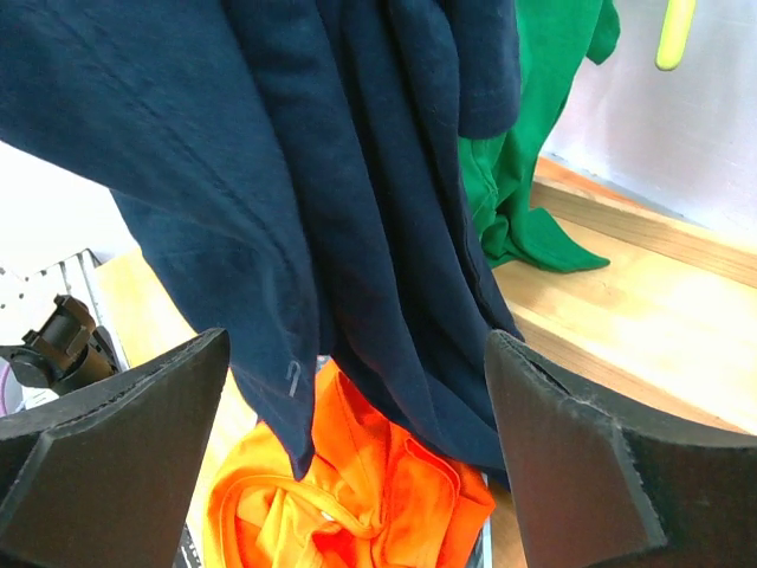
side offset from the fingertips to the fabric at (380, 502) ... 0.01 metres to the right.
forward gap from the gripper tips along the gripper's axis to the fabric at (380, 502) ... 0.01 metres.
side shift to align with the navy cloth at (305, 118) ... 0.02 metres to the left.
